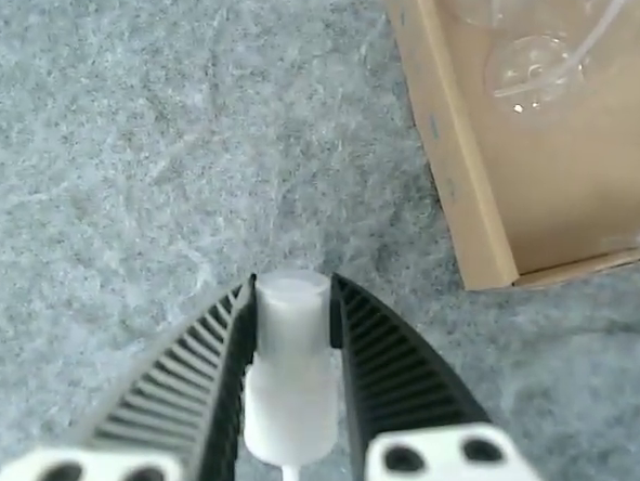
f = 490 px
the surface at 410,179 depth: 19.4 cm
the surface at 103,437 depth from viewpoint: 7.9 cm
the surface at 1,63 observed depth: 22.4 cm
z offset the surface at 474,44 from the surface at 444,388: 11.0 cm
